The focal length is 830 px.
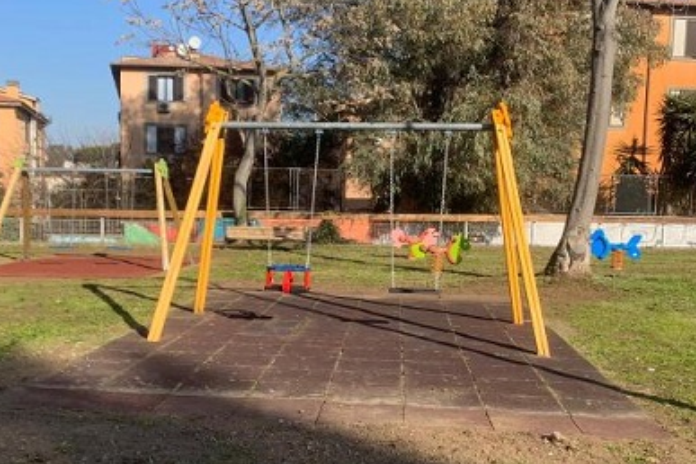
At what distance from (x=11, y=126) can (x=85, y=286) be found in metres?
44.5

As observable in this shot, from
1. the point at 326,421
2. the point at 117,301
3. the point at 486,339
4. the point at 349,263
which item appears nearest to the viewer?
the point at 326,421

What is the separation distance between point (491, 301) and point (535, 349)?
3.87 meters

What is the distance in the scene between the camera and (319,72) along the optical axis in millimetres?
23310

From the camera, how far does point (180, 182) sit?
34.8 metres

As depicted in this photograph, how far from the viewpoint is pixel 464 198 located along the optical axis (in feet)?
84.2

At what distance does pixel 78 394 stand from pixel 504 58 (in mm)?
19413

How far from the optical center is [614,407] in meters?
6.07

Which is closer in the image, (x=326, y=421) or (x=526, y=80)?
(x=326, y=421)

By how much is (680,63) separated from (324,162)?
1558cm

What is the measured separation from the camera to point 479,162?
76.8 ft

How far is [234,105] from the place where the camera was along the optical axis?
972 inches

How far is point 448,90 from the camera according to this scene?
24.1m

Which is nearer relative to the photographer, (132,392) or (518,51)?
(132,392)

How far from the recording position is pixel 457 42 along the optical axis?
22.1 meters

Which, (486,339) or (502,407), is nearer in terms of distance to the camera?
(502,407)

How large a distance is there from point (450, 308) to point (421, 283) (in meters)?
3.43

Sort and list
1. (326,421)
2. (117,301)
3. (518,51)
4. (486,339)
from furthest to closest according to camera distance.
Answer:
(518,51), (117,301), (486,339), (326,421)

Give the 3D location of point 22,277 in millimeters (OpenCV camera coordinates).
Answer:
(-5596, 787, 14001)

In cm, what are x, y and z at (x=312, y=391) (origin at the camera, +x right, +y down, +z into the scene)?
(-27, 120, 624)

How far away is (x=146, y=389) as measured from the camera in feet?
20.0

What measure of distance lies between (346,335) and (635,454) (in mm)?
4170

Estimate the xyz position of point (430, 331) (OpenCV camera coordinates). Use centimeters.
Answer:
(90, 109, 915)
